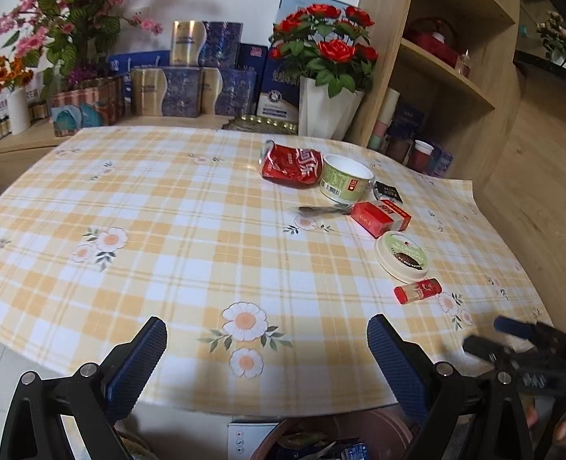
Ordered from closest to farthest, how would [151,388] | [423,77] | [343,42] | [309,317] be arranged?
[151,388]
[309,317]
[343,42]
[423,77]

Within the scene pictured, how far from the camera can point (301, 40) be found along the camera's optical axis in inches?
18.09

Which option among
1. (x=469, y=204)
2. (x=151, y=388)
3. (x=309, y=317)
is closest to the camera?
(x=151, y=388)

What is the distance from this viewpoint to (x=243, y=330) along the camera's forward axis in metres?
0.19

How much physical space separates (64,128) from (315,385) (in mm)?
860

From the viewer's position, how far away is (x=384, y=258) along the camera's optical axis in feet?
0.97

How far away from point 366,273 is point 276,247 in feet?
0.37

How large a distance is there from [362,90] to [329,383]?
2.163 ft

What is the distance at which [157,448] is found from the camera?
365 millimetres

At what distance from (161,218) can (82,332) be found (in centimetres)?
16.4

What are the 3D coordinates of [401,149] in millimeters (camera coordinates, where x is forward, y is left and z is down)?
(709, -384, -261)

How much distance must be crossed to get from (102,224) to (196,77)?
589 millimetres

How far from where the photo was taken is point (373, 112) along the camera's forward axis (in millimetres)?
567

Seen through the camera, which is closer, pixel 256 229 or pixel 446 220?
pixel 256 229

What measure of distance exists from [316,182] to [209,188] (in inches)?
7.33

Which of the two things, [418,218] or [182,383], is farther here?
[418,218]

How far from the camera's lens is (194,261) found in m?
0.24

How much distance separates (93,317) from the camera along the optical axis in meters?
0.16

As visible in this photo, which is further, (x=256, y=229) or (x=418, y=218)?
(x=418, y=218)

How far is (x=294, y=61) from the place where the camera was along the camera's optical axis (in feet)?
1.75

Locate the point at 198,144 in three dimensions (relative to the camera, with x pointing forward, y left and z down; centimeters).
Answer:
(46.1, 16.6, -17.4)

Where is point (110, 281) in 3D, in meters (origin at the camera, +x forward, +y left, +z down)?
(0.192, 0.163, 0.047)

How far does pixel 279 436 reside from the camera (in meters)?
0.24
